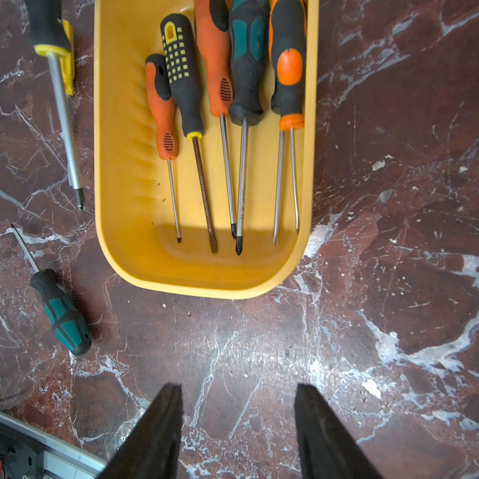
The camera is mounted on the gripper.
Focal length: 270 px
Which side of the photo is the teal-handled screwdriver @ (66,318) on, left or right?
Left

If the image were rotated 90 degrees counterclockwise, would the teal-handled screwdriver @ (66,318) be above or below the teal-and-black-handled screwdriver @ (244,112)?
Below

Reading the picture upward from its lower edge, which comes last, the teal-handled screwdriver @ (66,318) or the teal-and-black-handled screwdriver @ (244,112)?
The teal-and-black-handled screwdriver

